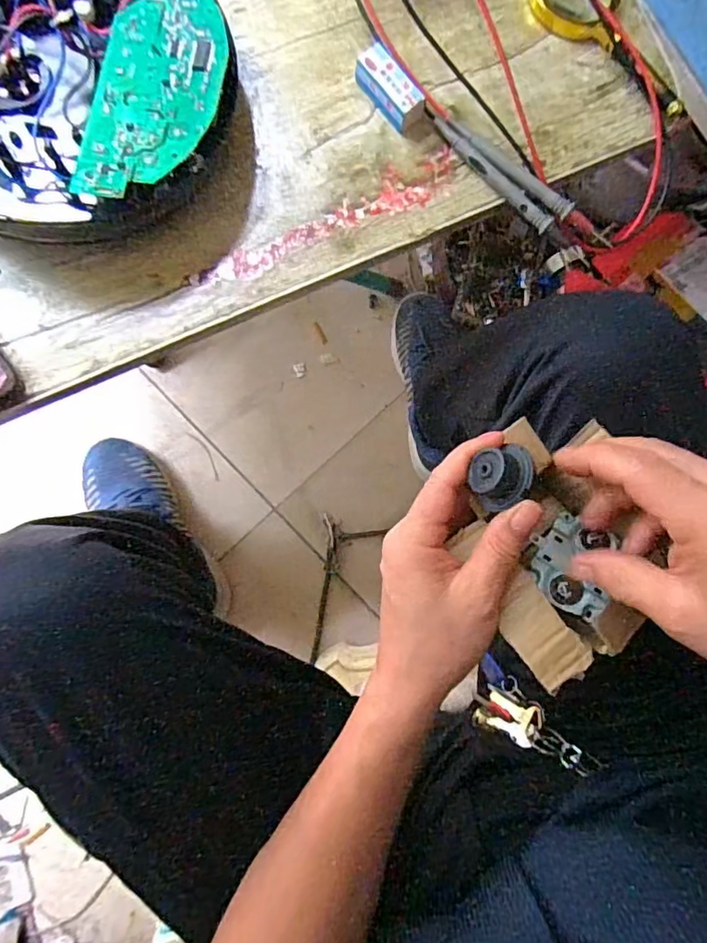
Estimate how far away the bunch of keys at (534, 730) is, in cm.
42.7
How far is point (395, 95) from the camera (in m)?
0.357
